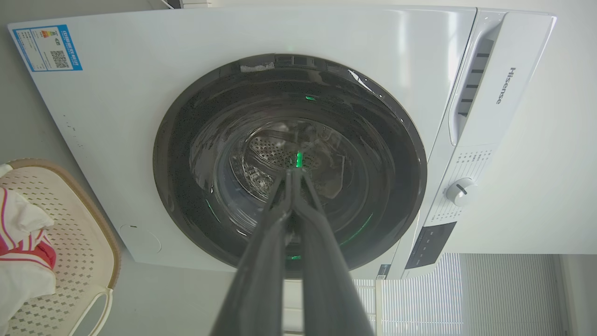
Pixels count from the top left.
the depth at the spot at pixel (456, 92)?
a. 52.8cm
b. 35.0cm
b. 35.0cm
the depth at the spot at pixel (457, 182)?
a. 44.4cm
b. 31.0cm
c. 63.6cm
a. 44.4cm
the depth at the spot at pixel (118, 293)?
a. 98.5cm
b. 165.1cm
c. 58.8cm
c. 58.8cm
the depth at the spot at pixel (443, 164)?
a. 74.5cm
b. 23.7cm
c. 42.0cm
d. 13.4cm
c. 42.0cm
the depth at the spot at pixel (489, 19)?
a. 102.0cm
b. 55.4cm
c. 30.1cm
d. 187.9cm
c. 30.1cm
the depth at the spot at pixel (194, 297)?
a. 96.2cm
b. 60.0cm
a. 96.2cm
